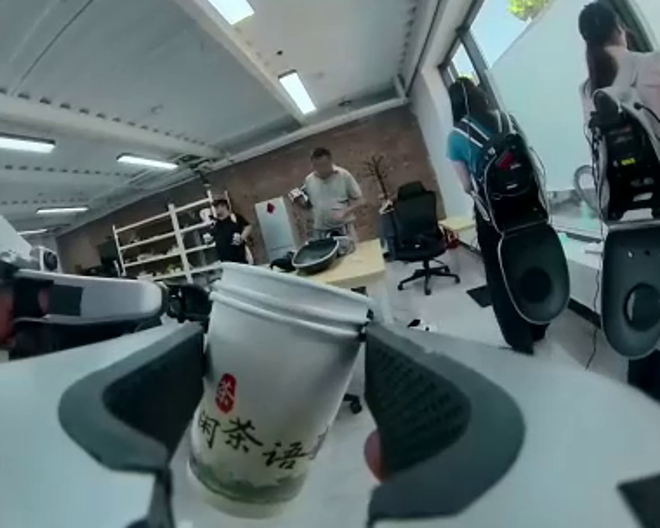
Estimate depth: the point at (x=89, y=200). Approx. 4.04 m.
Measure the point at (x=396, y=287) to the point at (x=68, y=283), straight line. Approx. 3.24 m.
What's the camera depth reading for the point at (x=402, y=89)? Approx. 3.66 m.
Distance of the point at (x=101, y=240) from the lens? Approx. 4.46 m.
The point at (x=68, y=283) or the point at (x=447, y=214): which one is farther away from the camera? The point at (x=447, y=214).
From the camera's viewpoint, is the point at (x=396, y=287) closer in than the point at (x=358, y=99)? Yes.
